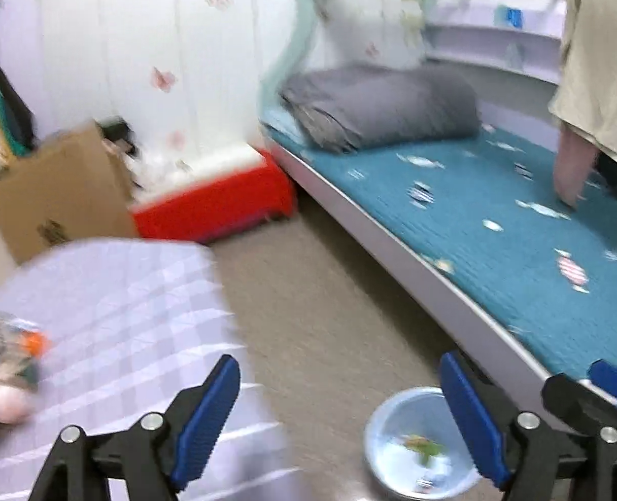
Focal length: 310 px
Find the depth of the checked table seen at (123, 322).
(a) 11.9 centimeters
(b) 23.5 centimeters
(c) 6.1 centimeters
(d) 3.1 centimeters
(b) 23.5 centimeters
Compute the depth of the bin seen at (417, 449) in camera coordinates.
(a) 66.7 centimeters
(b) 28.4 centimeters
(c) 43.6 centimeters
(a) 66.7 centimeters
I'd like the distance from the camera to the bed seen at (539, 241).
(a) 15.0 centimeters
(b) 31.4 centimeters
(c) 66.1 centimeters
(c) 66.1 centimeters
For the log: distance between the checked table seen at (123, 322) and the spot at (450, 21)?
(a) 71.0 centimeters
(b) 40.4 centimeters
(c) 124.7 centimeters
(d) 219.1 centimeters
(d) 219.1 centimeters
